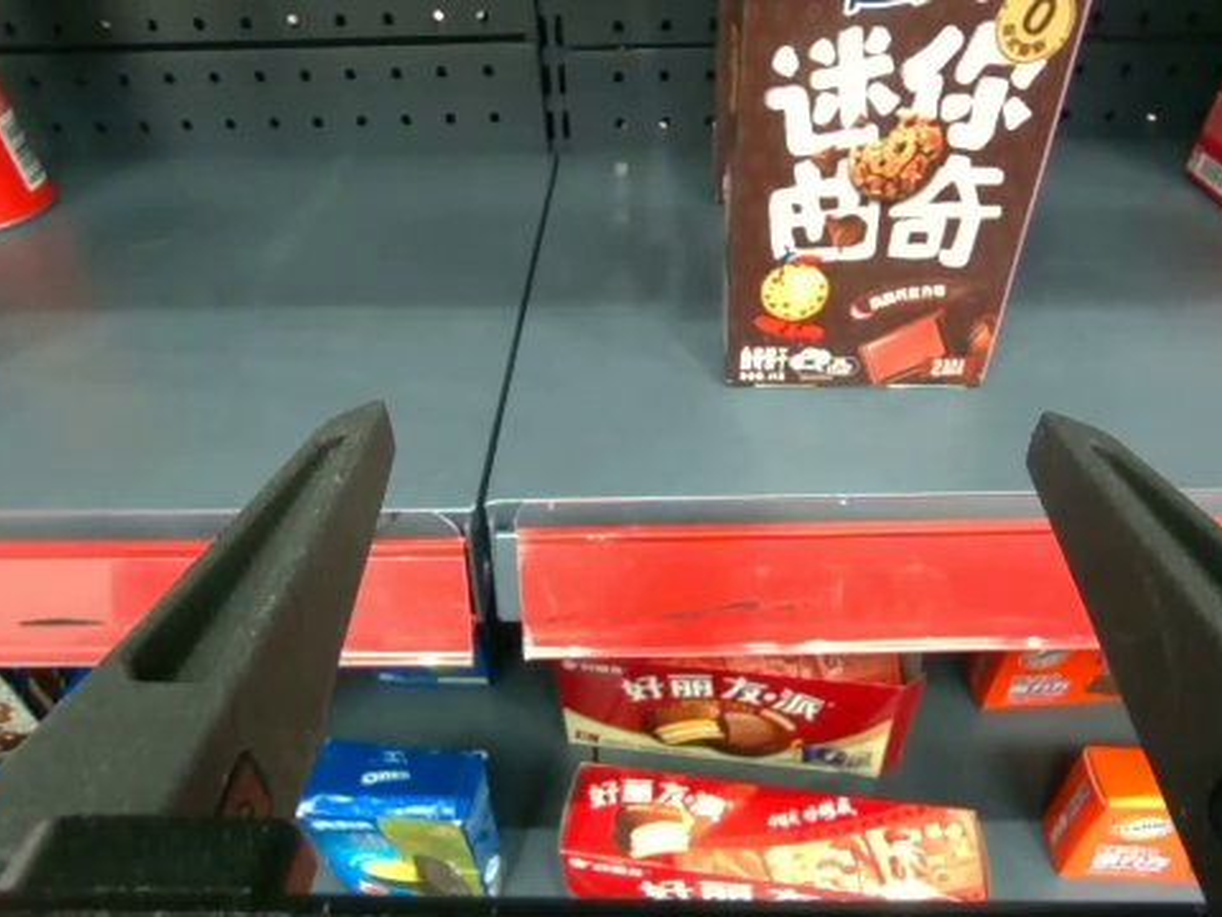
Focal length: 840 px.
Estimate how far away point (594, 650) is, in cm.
25.9
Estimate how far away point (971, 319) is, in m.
0.278
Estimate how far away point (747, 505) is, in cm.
25.0
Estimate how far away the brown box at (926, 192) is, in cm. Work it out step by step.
Real size ≈ 9.1 cm
Edges: (729, 192), (1034, 192)
Size in the image = 1034 - 729 = 305 px
Distance = focal length × real size / size in the image = 840 × 9.1 / 305 = 25.1 cm
